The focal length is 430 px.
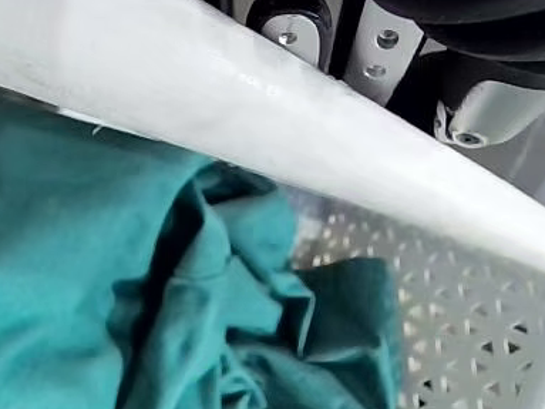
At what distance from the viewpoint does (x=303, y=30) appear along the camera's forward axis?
75 mm

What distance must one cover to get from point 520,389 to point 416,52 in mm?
126

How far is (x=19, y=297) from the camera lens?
0.09 meters

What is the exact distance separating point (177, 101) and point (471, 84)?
0.168 feet

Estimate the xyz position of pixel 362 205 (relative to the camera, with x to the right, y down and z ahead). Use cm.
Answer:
(1.9, 0.0, 9.4)

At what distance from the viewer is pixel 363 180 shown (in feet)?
0.27

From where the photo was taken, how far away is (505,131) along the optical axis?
8.7 centimetres

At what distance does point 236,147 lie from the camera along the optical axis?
0.07m

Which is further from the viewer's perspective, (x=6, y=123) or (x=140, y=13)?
(x=6, y=123)

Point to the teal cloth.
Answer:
(61, 295)

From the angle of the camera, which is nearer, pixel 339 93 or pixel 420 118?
pixel 339 93

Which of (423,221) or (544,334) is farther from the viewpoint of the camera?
(544,334)

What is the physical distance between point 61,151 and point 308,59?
59mm

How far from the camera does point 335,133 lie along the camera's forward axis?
7.3cm

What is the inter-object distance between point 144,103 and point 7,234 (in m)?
0.05

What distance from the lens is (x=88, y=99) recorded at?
0.06m

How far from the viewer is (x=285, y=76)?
65 mm

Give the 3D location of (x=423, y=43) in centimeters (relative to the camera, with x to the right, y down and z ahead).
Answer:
(2.7, -2.9, 7.7)
